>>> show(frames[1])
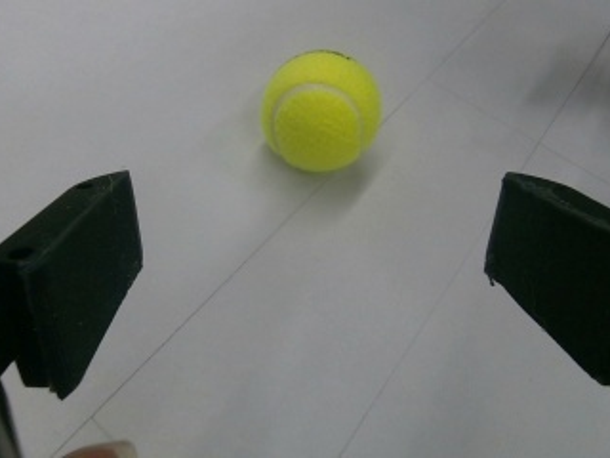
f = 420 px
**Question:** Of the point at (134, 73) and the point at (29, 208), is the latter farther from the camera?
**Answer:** No

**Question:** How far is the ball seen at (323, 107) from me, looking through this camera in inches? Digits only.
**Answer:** 8.1

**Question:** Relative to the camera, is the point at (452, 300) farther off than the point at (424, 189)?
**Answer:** No

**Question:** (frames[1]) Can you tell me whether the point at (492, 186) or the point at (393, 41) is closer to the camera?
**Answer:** point at (492, 186)

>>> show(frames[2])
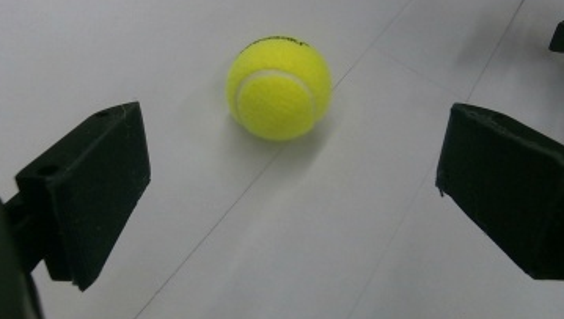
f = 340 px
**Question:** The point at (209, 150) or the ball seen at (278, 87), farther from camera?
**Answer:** point at (209, 150)

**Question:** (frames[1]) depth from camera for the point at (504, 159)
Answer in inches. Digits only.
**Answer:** 11.3

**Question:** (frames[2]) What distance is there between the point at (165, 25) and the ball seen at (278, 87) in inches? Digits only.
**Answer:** 5.7

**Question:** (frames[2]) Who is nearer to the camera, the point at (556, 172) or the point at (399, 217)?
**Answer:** point at (556, 172)

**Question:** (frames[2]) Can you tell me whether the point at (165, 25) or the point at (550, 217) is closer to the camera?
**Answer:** point at (550, 217)

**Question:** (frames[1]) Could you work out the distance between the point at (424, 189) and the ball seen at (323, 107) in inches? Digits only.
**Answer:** 3.7

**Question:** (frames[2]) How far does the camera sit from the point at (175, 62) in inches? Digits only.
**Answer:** 10.2

